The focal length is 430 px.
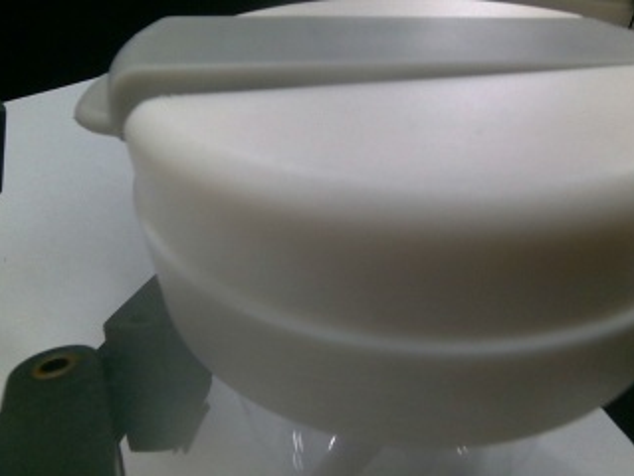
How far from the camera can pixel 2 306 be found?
18.4 cm

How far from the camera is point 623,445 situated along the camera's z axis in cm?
12.3

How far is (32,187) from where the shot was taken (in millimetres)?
256

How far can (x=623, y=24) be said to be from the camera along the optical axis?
1046mm

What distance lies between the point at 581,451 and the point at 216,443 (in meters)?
0.110

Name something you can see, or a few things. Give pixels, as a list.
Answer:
- lid (438,199)

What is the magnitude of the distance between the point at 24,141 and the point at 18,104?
0.080 m

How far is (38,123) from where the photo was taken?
12.74 inches

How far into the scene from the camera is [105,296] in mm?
185

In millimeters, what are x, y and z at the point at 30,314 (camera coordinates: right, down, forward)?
(-113, 30, 180)

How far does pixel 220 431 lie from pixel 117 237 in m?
0.120

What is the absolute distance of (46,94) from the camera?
0.371 metres

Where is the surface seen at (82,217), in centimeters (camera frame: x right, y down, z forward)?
(-12.0, -1.1, 23.1)

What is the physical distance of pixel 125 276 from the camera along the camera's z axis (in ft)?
0.635

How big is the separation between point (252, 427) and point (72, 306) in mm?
96
